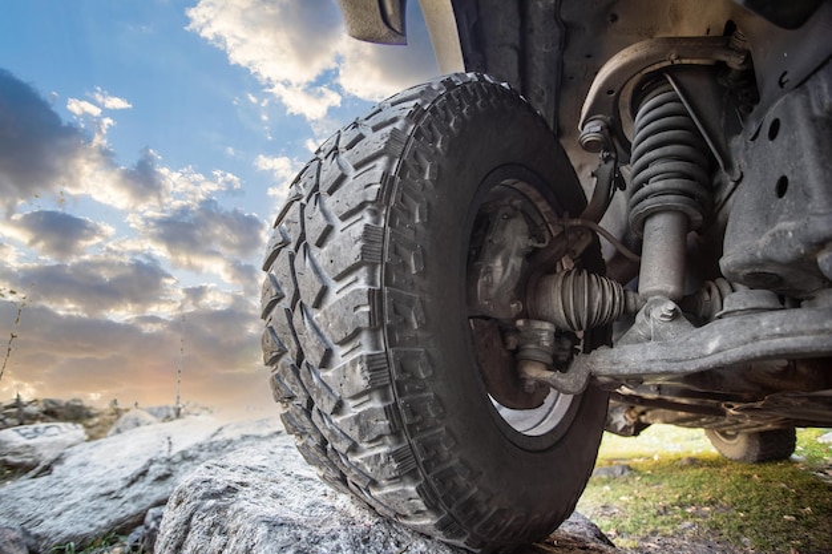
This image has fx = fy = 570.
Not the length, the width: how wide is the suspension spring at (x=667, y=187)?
13.4 cm
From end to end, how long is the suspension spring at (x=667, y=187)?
38.9 cm
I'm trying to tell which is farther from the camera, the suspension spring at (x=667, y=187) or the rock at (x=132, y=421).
the rock
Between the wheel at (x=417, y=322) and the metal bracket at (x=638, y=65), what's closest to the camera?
the wheel
